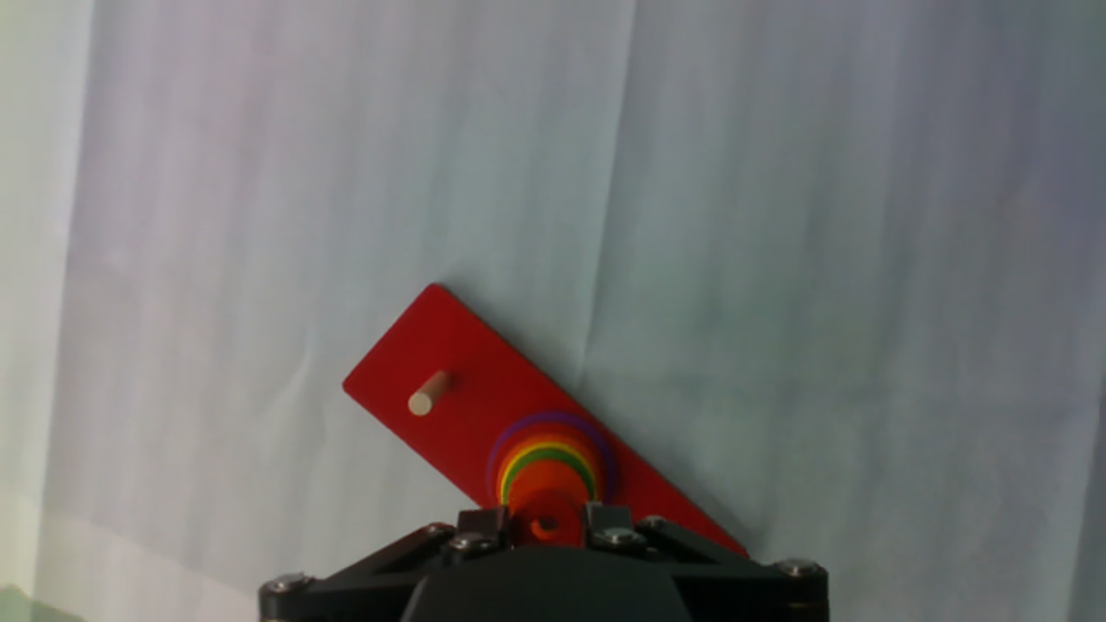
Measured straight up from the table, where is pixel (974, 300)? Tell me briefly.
It's 0.0 inches up.
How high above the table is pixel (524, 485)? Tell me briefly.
Its height is 2.1 inches.
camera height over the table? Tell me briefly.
The camera is at 13.0 inches.
